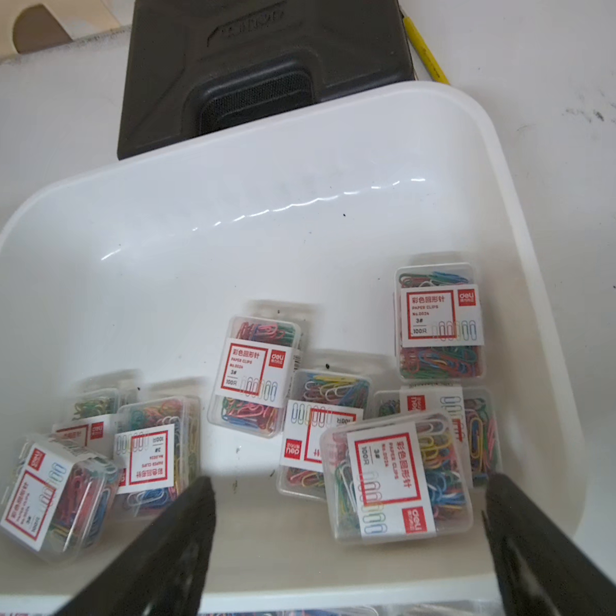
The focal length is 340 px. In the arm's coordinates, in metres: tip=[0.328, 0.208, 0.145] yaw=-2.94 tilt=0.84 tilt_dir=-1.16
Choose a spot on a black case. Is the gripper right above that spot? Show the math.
Black case: pixel (262, 70)
Spot straight below the gripper: (386, 472)
Offset right in the picture ≈ -0.081 m
Offset up in the picture ≈ 0.255 m
Picture right, in the arm's axes = (cos(yaw), sin(yaw)) = (cos(-2.94), sin(-2.94)) = (-0.980, -0.200)
Picture up, in the arm's axes = (-sin(yaw), cos(yaw)) = (0.200, -0.980)
Move = offset right × picture right + offset up × picture up = -0.081 × (-0.980, -0.200) + 0.255 × (0.200, -0.980) = (0.130, -0.234) m
Goal = tip + move = (0.328, 0.208) + (0.130, -0.234) = (0.458, -0.026) m
Length of the move = √(0.130² + (-0.234)²) = 0.268 m
Lined up (within 0.02 m)? 0.268 ≥ 0.02, so no
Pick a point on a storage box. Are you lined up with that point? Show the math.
Storage box: pixel (218, 239)
Spot straight below the gripper: (386, 472)
Offset right in the picture ≈ -0.140 m
Offset up in the picture ≈ 0.160 m
Picture right, in the arm's axes = (cos(yaw), sin(yaw)) = (cos(-2.94), sin(-2.94)) = (-0.980, -0.200)
Picture up, in the arm's axes = (-sin(yaw), cos(yaw)) = (0.200, -0.980)
Move = offset right × picture right + offset up × picture up = -0.140 × (-0.980, -0.200) + 0.160 × (0.200, -0.980) = (0.169, -0.129) m
Goal = tip + move = (0.328, 0.208) + (0.169, -0.129) = (0.497, 0.079) m
Length of the move = √(0.169² + (-0.129)²) = 0.213 m
Lined up (within 0.02 m)? 0.213 ≥ 0.02, so no
